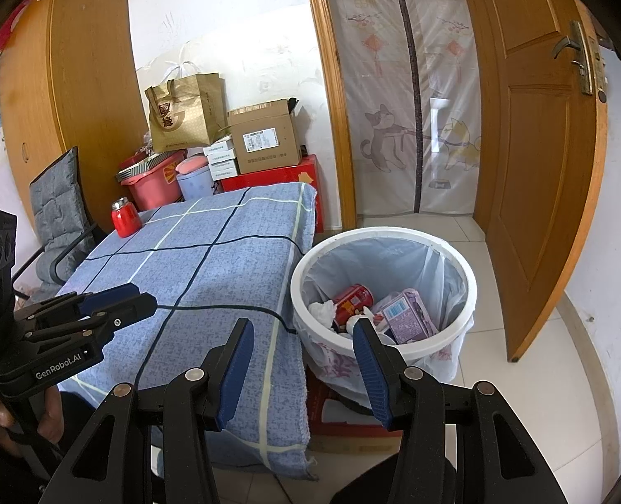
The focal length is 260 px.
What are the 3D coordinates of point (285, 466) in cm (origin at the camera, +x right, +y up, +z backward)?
(-2.4, -22.7, -19.7)

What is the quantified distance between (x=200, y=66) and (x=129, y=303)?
47.48 inches

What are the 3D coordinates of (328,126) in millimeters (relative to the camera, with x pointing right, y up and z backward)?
(79, 537, -993)

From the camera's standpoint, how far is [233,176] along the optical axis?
3.201 ft

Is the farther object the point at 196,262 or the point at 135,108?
the point at 135,108

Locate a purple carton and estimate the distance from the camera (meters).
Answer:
(407,314), 0.265 meters

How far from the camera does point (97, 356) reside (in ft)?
0.316

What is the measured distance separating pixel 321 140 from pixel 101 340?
3.553 feet

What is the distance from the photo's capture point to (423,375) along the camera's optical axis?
73 mm

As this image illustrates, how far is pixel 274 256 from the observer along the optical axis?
15.27 inches

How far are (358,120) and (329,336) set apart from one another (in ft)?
4.081

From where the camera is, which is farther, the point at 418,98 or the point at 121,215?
the point at 418,98

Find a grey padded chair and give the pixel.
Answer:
(57, 207)

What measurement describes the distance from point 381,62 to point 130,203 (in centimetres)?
126.2

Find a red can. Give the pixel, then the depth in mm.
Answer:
[353, 300], 379 mm

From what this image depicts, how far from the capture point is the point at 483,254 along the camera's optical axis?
1077 mm

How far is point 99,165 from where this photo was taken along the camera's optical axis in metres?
0.761

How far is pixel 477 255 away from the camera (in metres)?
1.083

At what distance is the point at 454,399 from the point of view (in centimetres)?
6.5

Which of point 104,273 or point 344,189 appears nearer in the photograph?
point 104,273
